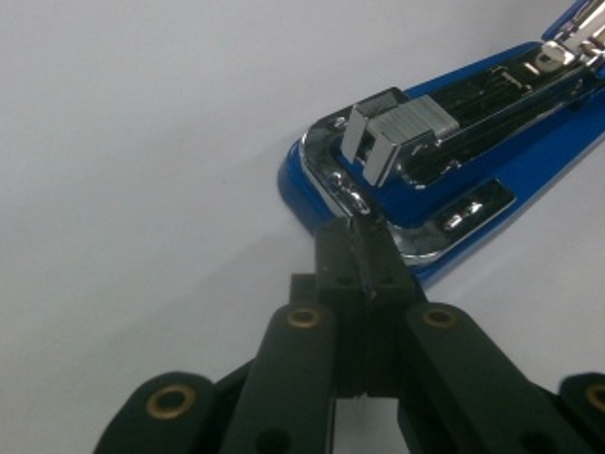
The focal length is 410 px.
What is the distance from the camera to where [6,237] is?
110 mm

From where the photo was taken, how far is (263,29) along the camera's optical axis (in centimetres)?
16.9

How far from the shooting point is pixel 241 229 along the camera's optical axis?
4.70 inches

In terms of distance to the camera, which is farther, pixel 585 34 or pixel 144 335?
pixel 585 34

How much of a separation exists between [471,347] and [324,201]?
0.062 metres

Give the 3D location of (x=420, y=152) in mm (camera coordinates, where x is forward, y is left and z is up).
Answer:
(100, -29, 18)

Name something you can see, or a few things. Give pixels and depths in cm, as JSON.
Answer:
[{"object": "stapler", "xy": [477, 159], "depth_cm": 11.8}]

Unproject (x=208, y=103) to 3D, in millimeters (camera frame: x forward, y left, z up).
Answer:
(144, 33, 43)

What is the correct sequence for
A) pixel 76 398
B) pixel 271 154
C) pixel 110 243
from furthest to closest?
pixel 271 154, pixel 110 243, pixel 76 398

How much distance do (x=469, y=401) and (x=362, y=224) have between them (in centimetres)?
5.0

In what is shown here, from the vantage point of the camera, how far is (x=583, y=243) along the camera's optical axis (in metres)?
0.131

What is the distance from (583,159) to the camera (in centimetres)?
15.1

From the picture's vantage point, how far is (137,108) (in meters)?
0.139

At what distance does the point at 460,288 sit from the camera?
0.118 metres

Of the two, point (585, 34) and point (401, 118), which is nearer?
point (401, 118)

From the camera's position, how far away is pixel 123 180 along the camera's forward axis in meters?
0.123

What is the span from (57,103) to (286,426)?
0.439ft

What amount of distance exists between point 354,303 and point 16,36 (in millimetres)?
159
